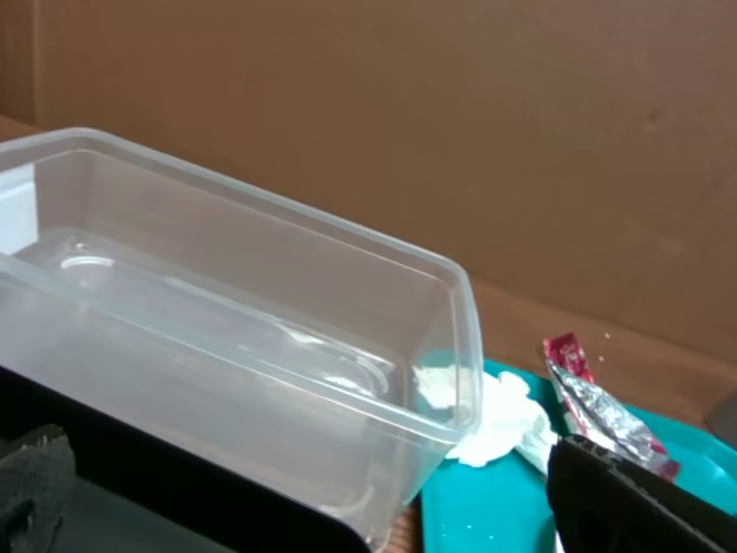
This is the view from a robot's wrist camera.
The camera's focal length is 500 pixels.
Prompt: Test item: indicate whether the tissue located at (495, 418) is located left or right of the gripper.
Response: right

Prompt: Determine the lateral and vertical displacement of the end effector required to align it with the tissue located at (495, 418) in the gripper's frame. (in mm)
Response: 127 millimetres to the right, 168 millimetres down

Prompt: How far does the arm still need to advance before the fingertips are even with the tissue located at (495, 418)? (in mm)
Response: 198 millimetres

